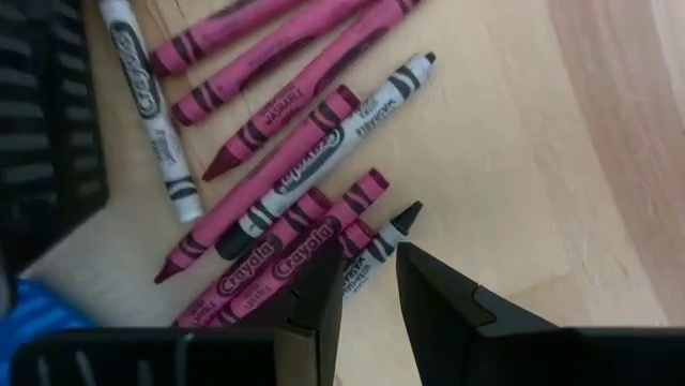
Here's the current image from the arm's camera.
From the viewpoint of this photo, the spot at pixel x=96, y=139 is 10.7 centimeters away.
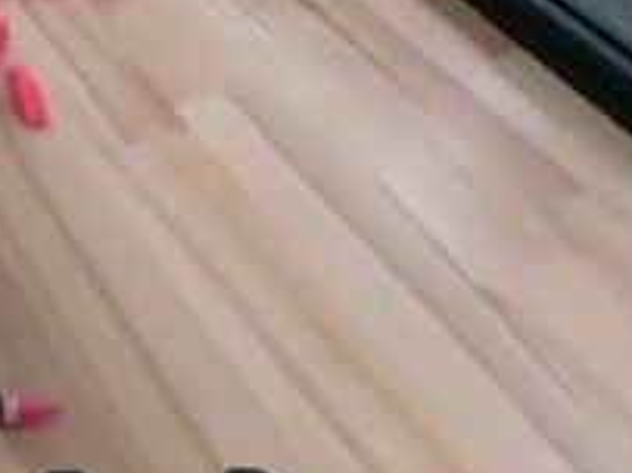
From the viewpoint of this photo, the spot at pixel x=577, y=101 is 44.7 centimeters away.
